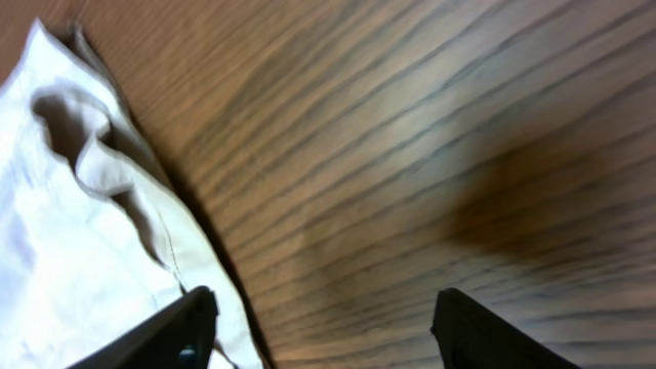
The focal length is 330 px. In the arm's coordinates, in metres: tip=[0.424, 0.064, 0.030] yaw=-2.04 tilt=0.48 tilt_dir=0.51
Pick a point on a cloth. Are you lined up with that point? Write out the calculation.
Cloth: pixel (106, 247)
Where the gripper would land: (365, 255)
Error right in the image ≈ -0.145 m
Error up in the image ≈ -0.015 m (as if seen from straight overhead; perspective puts the point's pixel above the landing spot)
Image right, in the arm's axes = (cos(yaw), sin(yaw)) = (cos(-2.04), sin(-2.04)) = (-0.452, -0.892)
Image up, in the arm's axes = (-sin(yaw), cos(yaw)) = (0.892, -0.452)
Move = error right · image right + error up · image up = -0.145 · (-0.452, -0.892) + (-0.015) · (0.892, -0.452) = (0.052, 0.136) m
New position = tip + move = (0.424, 0.064) + (0.052, 0.136) = (0.476, 0.200) m
Distance to move = √(0.052² + 0.136²) = 0.146 m
Lined up (within 0.02 m)? 0.146 ≥ 0.02, so no
